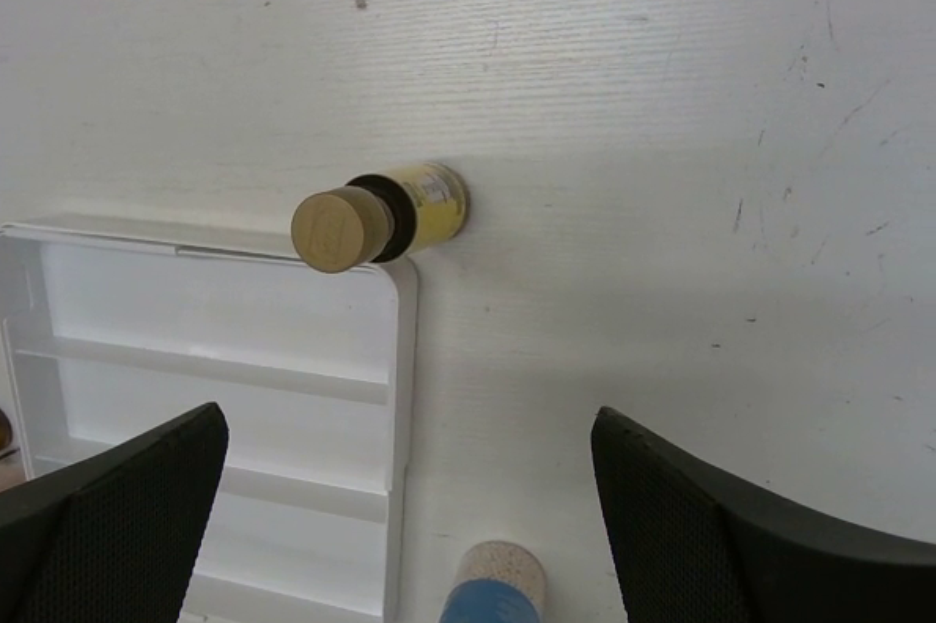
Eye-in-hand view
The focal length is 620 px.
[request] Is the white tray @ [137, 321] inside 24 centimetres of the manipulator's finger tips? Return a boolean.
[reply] false
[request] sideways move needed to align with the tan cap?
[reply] 2.6 centimetres to the left
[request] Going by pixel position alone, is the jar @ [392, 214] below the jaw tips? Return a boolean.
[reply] false
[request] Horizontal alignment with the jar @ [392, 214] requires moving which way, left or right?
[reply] left
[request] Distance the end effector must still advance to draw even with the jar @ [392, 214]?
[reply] 10.9 centimetres
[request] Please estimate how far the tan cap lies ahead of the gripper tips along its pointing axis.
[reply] 8.4 centimetres
